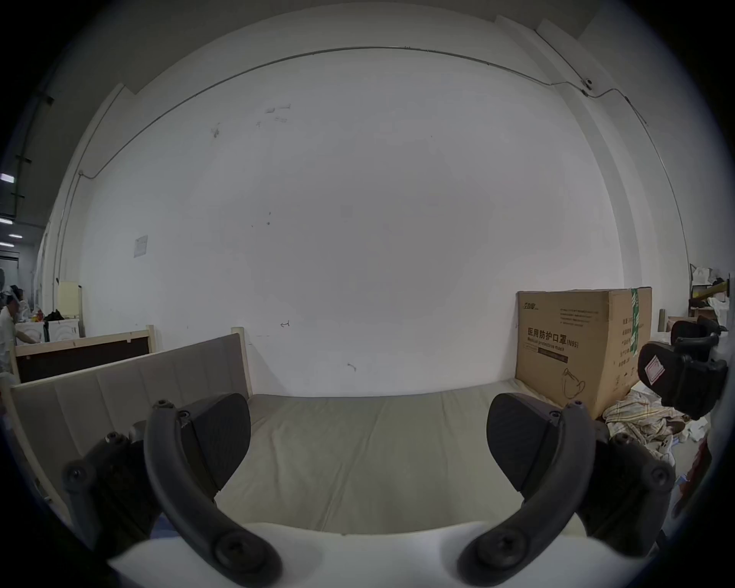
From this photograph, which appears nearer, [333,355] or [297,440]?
[297,440]

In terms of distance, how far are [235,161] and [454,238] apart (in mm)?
1418

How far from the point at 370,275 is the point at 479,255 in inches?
22.71

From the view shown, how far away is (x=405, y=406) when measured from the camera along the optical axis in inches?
35.12

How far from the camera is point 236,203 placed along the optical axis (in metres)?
1.061

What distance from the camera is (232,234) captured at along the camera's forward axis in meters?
1.060

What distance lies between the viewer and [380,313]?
104.0cm

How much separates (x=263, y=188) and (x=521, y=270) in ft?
5.025

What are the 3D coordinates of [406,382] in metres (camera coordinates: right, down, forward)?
(0.197, 0.441, 1.034)

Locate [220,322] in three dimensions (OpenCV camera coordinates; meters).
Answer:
(-0.844, 0.159, 1.059)

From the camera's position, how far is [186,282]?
1.066 metres

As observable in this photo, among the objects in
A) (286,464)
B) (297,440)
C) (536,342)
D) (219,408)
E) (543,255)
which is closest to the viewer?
(219,408)

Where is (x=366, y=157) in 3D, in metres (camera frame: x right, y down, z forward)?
(-0.005, -0.758, 1.043)

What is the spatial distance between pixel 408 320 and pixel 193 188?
1.655 meters

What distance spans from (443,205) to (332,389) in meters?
1.113

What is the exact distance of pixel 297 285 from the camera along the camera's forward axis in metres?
1.050

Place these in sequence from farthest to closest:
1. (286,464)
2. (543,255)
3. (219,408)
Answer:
(543,255) → (286,464) → (219,408)

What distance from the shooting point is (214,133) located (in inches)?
42.18

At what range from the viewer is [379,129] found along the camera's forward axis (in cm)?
104.1

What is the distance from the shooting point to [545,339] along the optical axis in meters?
0.784

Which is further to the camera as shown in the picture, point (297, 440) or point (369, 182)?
point (369, 182)

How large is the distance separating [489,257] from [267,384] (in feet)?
4.528

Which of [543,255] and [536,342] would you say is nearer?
[536,342]
